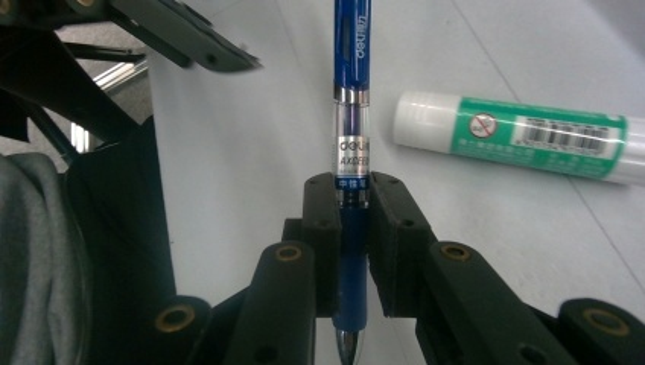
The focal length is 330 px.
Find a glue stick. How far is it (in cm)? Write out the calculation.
Position in the image: (581, 143)
Endpoints: (517, 164), (525, 106)
Size in the image = √((525 - 517)² + (164 - 106)²) = 59 px
Real size ≈ 2.3 cm
Distance from the camera = focal length × real size / size in the image = 330 × 2.3 / 59 = 12.9 cm
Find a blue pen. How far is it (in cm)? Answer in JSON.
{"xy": [355, 38], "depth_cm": 8.5}
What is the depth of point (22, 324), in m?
0.240
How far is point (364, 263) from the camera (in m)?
0.094
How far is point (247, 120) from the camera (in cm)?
20.0
